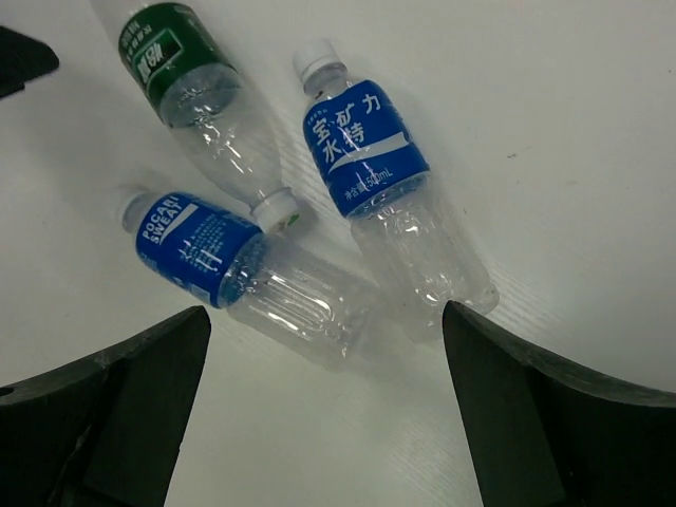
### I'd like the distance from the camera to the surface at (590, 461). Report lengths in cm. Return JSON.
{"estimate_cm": 6.2}

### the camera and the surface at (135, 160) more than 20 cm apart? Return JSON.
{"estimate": true}

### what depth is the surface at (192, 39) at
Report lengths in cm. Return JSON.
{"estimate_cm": 27.0}

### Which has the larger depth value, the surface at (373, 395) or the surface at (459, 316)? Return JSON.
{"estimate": "surface at (373, 395)"}

